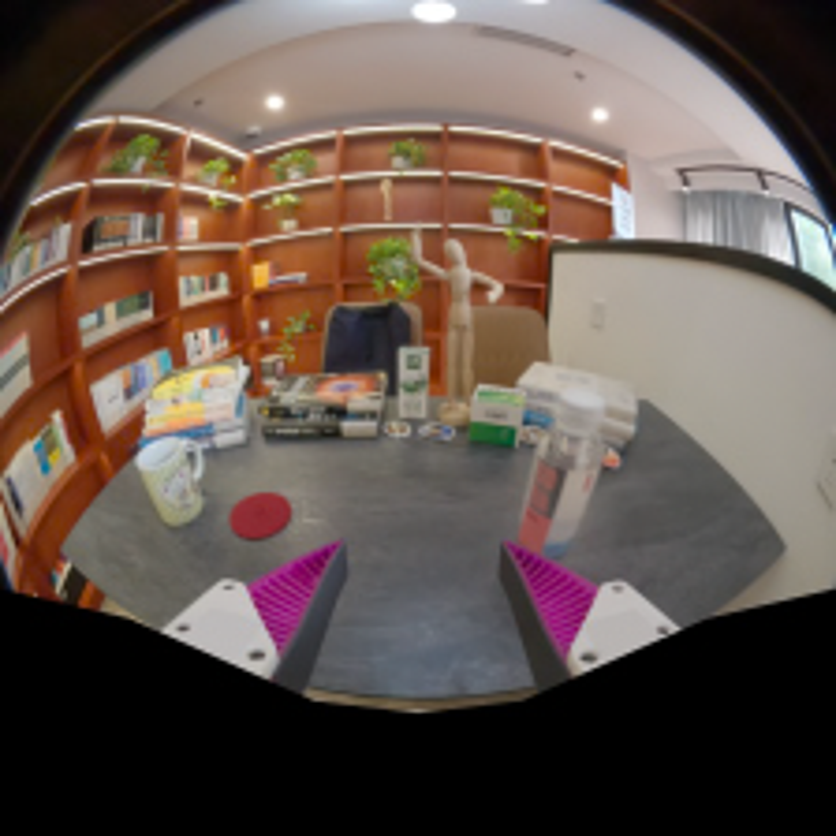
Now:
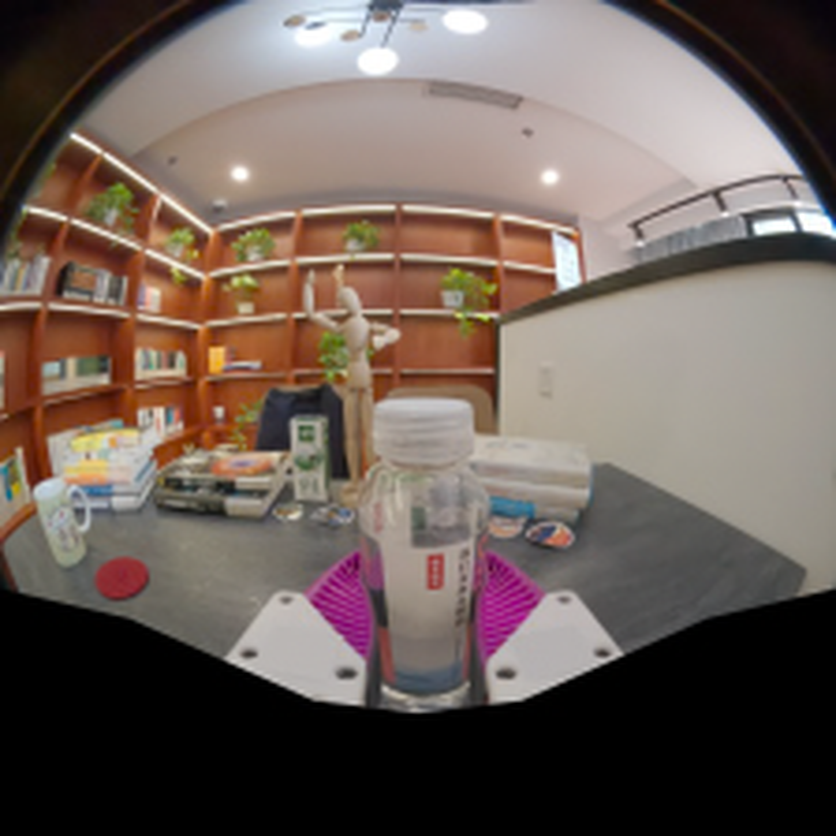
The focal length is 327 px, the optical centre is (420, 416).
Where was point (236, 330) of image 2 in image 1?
[280, 246]
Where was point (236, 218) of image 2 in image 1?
[273, 141]
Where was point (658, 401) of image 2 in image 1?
[693, 359]
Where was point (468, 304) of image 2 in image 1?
[516, 222]
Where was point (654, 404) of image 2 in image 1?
[690, 362]
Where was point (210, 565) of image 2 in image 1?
[347, 484]
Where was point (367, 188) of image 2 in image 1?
[412, 109]
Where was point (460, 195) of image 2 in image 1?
[508, 120]
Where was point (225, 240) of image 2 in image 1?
[262, 163]
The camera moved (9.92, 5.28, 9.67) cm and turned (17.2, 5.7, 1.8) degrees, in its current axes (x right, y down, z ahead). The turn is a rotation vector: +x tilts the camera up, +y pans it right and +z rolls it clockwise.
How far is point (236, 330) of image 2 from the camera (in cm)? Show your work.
Match in image 1: (280, 246)
Lens distortion: too large to triangulate
Depth ≈ 233.0 cm
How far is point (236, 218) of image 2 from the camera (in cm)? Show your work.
Match in image 1: (273, 141)
Lens distortion: too large to triangulate
Depth ≈ 202.5 cm
